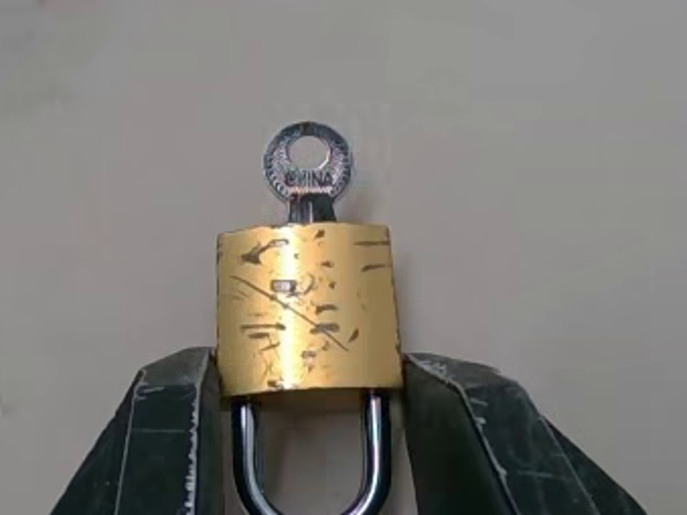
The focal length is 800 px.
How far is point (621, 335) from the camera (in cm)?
10.8
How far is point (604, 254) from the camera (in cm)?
11.3
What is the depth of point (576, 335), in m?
0.109
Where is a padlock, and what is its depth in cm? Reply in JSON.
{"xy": [304, 288], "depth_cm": 10.0}
